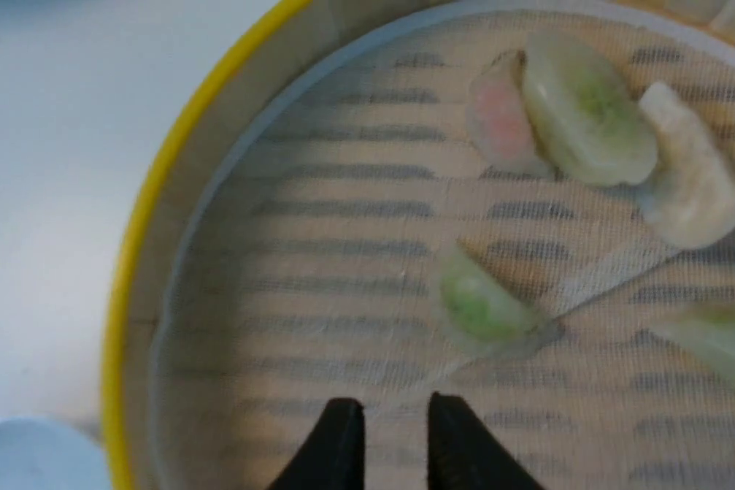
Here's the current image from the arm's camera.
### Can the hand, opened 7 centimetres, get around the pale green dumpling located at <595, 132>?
yes

